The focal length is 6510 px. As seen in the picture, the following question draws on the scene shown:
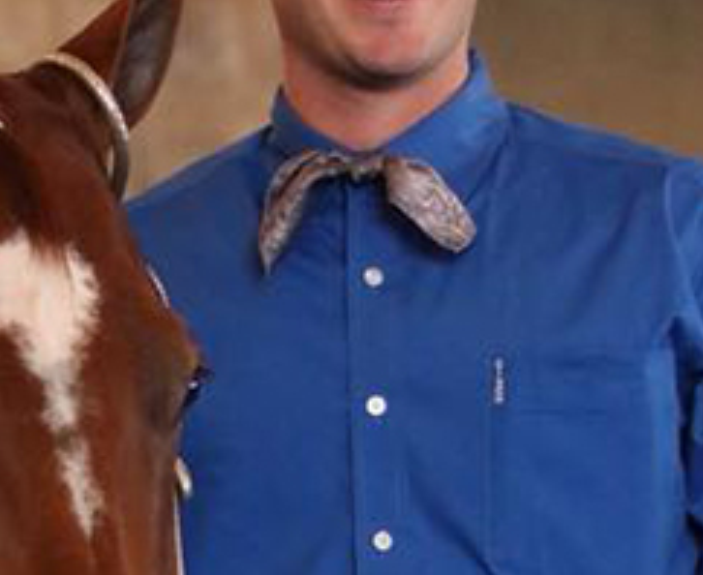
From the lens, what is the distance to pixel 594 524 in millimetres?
4828

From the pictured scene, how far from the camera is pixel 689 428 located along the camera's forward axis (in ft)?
15.9

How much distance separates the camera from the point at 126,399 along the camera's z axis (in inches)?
162

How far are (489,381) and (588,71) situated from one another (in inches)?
492

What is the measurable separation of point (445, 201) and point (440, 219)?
2 centimetres

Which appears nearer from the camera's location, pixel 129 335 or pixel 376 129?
pixel 129 335

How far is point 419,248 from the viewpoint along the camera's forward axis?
16.3ft

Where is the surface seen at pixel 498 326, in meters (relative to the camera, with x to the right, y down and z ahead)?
(0.11, 0.03, 4.90)

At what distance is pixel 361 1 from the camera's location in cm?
504

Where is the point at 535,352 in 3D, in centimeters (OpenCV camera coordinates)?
(14, 5, 487)

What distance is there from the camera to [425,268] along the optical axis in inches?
196

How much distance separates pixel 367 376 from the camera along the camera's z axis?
4910mm

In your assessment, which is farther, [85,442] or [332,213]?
[332,213]

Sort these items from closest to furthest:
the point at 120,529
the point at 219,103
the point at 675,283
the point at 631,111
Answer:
the point at 120,529 → the point at 675,283 → the point at 219,103 → the point at 631,111

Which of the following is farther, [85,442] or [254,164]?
[254,164]

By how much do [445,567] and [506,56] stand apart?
1215cm

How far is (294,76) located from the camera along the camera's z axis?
520 centimetres

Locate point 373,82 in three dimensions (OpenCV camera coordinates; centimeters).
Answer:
(2, -16, 509)

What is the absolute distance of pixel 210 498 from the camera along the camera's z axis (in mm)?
4994

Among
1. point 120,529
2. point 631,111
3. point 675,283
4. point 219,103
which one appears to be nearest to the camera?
point 120,529

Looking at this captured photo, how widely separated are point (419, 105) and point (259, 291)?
0.21 metres

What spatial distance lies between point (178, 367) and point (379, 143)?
95 centimetres

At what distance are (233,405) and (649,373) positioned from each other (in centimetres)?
37
